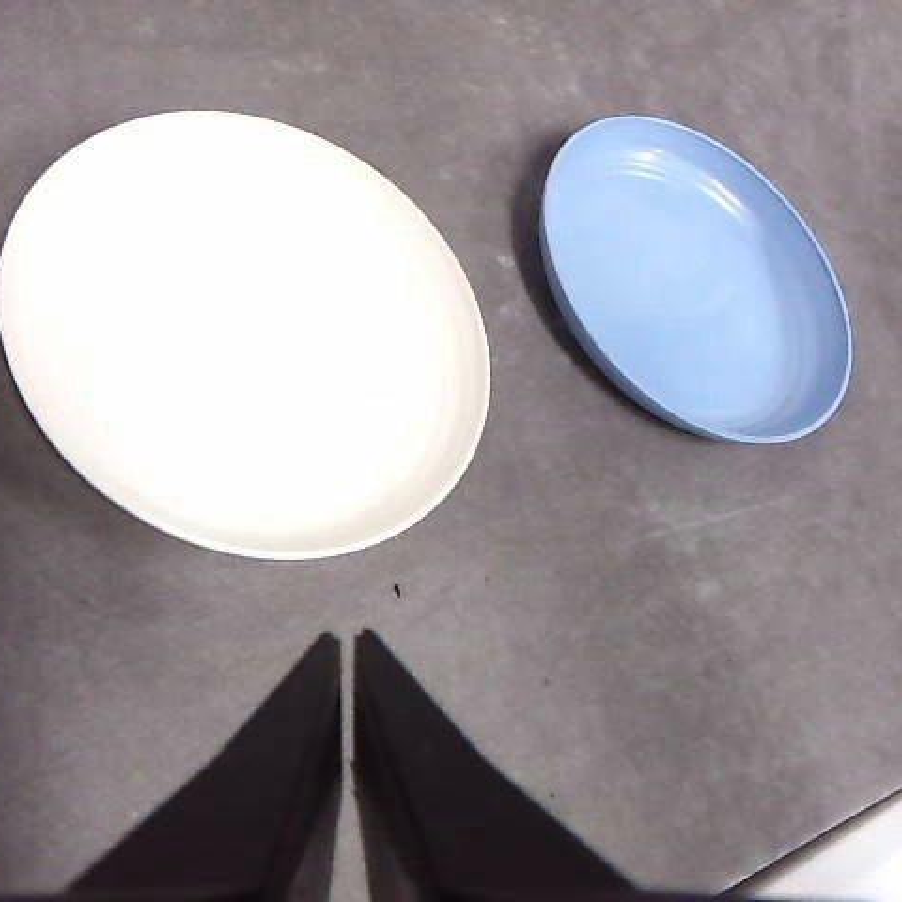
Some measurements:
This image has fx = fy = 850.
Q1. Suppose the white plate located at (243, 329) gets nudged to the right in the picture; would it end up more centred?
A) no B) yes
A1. B

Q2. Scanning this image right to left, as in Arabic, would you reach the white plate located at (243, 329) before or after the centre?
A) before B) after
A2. B

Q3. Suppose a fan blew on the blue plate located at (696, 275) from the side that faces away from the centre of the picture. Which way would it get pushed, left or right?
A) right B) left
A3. B

